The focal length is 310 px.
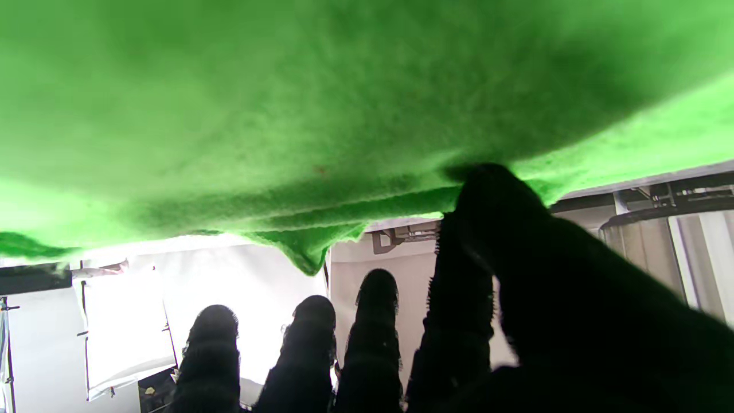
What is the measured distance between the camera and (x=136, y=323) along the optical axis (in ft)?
9.212

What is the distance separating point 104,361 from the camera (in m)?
2.795

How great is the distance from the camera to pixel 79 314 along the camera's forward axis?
2754mm

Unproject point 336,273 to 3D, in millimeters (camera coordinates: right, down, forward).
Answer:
(-40, 118, 586)

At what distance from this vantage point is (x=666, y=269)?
42.6 centimetres

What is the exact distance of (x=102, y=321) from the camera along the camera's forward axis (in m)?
2.835

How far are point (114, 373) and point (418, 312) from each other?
11.358 ft

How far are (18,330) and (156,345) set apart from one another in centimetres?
97.1

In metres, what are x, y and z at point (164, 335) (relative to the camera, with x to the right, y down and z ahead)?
(-1.743, 1.122, 2.800)

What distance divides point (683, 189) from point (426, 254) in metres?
0.362

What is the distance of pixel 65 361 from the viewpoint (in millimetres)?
2642

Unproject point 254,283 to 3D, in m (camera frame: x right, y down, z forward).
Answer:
(-0.767, 0.537, 2.315)

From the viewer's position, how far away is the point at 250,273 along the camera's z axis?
7.665 feet

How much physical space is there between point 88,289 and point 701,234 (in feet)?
12.784

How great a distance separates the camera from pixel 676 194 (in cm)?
41.9

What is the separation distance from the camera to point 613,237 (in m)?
0.454

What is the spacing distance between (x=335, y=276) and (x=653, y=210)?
0.495m

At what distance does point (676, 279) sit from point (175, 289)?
3.034 m
